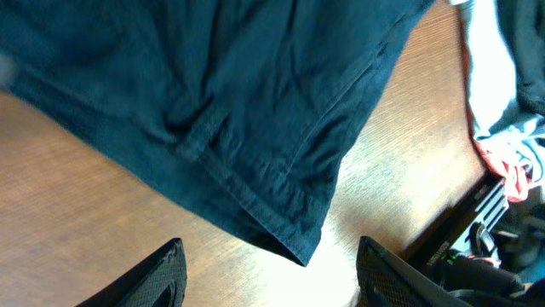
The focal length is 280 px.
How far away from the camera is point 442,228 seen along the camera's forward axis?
0.358 m

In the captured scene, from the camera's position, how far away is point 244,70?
17.1 centimetres

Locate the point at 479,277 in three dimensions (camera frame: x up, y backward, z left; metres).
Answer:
(-0.130, -0.289, -0.217)

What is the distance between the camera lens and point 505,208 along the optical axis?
429 mm

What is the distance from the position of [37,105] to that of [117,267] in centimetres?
9.5

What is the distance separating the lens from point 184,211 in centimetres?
17.6

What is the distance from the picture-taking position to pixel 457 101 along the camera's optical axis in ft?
1.157

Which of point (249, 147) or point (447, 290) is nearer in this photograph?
point (249, 147)

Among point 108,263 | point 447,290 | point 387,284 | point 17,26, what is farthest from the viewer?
point 447,290

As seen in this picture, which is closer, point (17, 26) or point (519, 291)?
point (17, 26)

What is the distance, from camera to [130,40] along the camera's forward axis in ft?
0.446

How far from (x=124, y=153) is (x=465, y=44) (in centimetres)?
40.0

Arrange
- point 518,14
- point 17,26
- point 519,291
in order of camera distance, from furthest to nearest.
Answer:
point 518,14 > point 519,291 > point 17,26

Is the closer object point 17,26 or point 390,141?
point 17,26

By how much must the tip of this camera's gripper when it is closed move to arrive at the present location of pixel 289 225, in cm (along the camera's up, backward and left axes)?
(-0.8, -6.7, -1.1)

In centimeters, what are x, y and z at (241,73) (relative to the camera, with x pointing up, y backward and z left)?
(4.9, -17.0, 2.0)

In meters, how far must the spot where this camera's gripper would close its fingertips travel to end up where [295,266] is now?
0.152

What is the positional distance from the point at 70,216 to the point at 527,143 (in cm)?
57.3

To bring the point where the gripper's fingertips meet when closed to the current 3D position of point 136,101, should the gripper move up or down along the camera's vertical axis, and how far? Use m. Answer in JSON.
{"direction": "up", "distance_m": 0.060}

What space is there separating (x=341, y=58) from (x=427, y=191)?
224mm

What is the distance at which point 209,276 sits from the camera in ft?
0.623

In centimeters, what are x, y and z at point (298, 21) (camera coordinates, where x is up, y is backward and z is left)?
(9.0, -18.8, -1.7)

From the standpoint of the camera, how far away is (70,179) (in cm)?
14.1

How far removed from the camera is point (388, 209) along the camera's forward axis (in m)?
0.297

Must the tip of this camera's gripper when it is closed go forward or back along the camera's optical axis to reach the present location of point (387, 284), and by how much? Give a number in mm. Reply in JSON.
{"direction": "back", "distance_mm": 24}

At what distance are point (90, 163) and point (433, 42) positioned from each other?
34.8cm

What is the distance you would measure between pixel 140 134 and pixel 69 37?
2.08 inches
